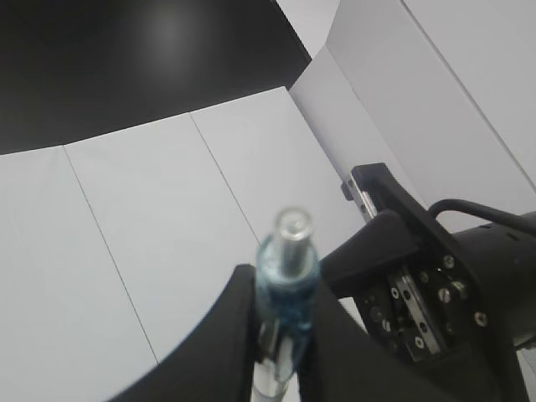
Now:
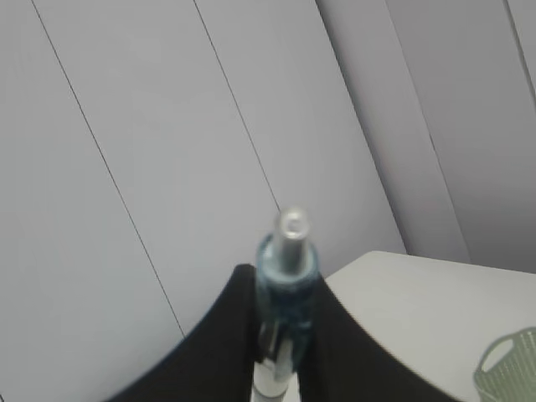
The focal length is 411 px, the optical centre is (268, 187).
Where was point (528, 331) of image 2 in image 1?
out of view
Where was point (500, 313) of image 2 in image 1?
out of view
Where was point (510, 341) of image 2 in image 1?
out of view
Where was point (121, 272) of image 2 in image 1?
out of view
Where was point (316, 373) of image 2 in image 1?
on the gripper
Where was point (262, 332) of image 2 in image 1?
on the gripper
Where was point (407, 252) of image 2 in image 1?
out of view
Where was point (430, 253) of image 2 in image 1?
out of view
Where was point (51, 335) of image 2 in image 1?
out of view
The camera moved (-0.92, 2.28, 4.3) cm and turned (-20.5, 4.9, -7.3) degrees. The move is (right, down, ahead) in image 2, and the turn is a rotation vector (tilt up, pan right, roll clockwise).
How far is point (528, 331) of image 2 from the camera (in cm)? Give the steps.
Match in image 1: out of view, so can't triangulate
Depth by eye ≈ 56.4 cm
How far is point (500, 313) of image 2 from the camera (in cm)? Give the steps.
Match in image 1: out of view, so can't triangulate
Depth by eye ≈ 76.4 cm
